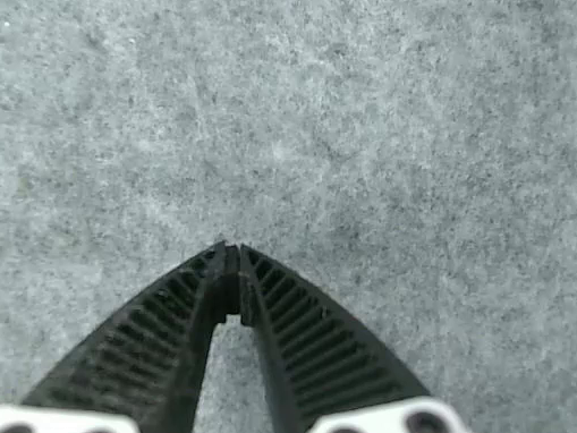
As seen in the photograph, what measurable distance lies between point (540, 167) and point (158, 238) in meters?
0.12

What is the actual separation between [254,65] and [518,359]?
0.12m

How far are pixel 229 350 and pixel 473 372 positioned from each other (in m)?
0.07

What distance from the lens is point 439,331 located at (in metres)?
0.16

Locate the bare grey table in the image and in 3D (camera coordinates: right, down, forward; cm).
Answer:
[367, 59], at (2.4, -4.8, 15.6)

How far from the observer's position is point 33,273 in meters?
0.14

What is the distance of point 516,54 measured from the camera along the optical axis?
0.533 feet

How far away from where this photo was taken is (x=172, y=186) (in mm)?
149

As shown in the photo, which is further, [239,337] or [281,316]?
[239,337]

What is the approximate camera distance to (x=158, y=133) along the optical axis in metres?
0.15

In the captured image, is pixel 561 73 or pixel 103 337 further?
pixel 561 73

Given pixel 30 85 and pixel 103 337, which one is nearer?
pixel 103 337

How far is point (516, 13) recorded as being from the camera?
0.532ft

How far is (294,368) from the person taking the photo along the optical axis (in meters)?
0.10

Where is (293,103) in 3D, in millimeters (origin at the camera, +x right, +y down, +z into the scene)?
(1, -34, 153)

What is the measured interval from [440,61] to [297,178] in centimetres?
5.8

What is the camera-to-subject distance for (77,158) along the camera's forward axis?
0.477 feet

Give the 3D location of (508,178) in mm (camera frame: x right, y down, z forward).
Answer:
(68, -12, 162)
